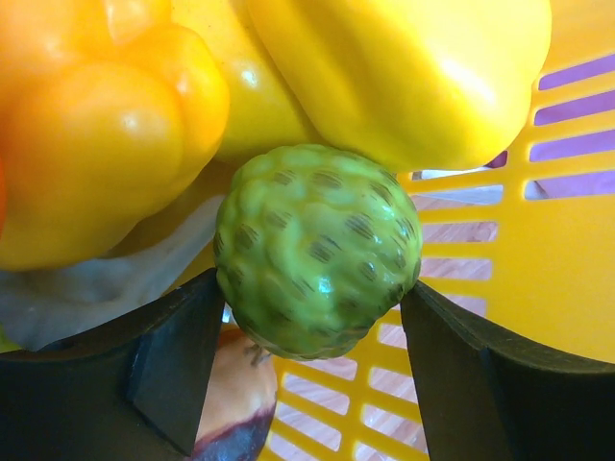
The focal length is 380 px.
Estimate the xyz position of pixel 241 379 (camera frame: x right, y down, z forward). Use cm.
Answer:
(-3.1, 6.3, 16.2)

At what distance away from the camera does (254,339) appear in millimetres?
122

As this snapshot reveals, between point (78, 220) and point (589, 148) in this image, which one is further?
point (589, 148)

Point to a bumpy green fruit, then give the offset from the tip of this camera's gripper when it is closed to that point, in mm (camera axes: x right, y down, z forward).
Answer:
(317, 250), offset (2, -14, -43)

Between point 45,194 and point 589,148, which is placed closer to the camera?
point 45,194

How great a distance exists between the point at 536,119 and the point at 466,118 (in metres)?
0.06

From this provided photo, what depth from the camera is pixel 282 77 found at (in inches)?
4.68

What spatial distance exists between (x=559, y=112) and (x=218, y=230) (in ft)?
0.41

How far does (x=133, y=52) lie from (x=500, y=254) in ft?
0.42

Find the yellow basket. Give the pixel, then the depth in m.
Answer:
(538,250), 0.123 m

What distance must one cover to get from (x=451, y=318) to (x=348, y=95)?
0.07m

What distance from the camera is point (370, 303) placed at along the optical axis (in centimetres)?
10.8

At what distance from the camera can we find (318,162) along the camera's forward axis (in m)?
0.12

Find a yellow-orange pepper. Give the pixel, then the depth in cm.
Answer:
[97,126], 8.3 cm

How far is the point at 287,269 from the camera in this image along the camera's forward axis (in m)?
0.10

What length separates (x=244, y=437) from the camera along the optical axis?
165 millimetres

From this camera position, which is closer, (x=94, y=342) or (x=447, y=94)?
(x=94, y=342)

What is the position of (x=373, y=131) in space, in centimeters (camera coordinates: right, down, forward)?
(1.8, -3.0, 11.1)

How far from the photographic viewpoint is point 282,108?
0.12 m

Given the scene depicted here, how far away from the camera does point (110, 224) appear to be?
102 mm
